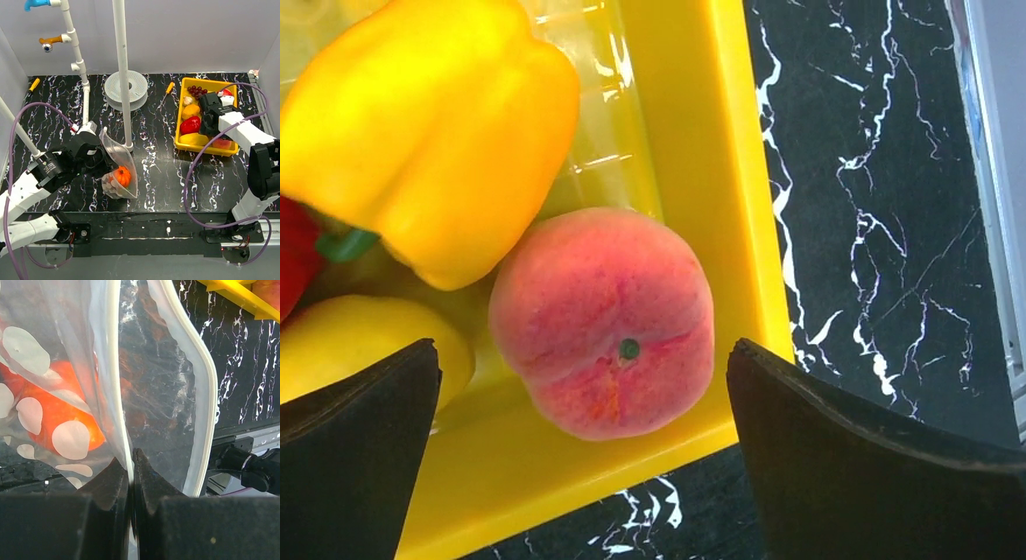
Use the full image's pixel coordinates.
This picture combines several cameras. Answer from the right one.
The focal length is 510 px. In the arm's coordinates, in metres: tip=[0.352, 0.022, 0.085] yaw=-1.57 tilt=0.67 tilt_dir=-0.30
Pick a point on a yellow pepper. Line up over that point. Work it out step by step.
Yellow pepper: at (432, 123)
Where the gripper would land: (581, 349)
Offset right in the image: about -0.038 m
Offset up in the image: about 0.063 m
Image right, in the arm's axes = (cos(yaw), sin(yaw)) = (cos(-1.57), sin(-1.57)) = (0.001, -1.000)
Image up, in the arm's axes = (-sin(yaw), cos(yaw)) = (1.000, 0.001)
Move = offset right * image right + offset up * image up = -0.038 * (0.001, -1.000) + 0.063 * (1.000, 0.001) = (0.063, 0.038) m
New position = tip + move = (0.352, 0.022) + (0.063, 0.038) = (0.415, 0.060) m
Length of the move = sqrt(0.063^2 + 0.038^2) = 0.074 m
Already lined up (within 0.02 m)? 0.074 >= 0.02, so no
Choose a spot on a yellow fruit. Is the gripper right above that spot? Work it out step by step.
Yellow fruit: at (315, 362)
Where the gripper would land: (581, 349)
Offset right in the image: about -0.077 m
Offset up in the image: about -0.003 m
Image right, in the arm's axes = (cos(yaw), sin(yaw)) = (cos(-1.57), sin(-1.57)) = (0.001, -1.000)
Image up, in the arm's axes = (-sin(yaw), cos(yaw)) = (1.000, 0.001)
Move = offset right * image right + offset up * image up = -0.077 * (0.001, -1.000) + (-0.003) * (1.000, 0.001) = (-0.003, 0.077) m
New position = tip + move = (0.352, 0.022) + (-0.003, 0.077) = (0.349, 0.099) m
Length of the move = sqrt((-0.003)^2 + 0.077^2) = 0.077 m
Lined up (within 0.02 m)? 0.077 >= 0.02, so no
